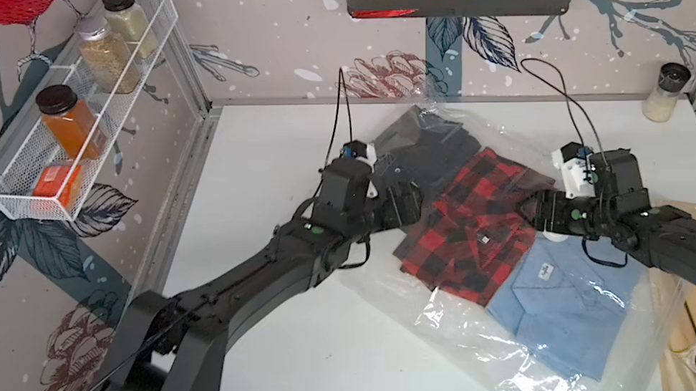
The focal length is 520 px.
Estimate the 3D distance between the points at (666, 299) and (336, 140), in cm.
62.9
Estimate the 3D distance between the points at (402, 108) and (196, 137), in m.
0.501
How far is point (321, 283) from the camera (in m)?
0.654
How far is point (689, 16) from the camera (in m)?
1.144
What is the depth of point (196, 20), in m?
1.120
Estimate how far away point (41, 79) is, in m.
0.764
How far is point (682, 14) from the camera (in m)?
1.135
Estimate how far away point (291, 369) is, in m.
0.882
